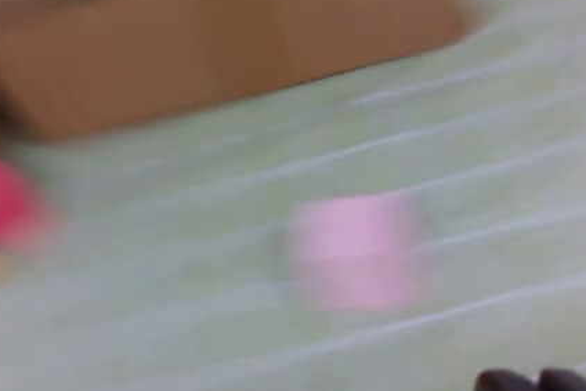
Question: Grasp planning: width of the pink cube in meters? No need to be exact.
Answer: 0.05 m

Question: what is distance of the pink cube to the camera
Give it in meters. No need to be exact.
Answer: 0.33 m

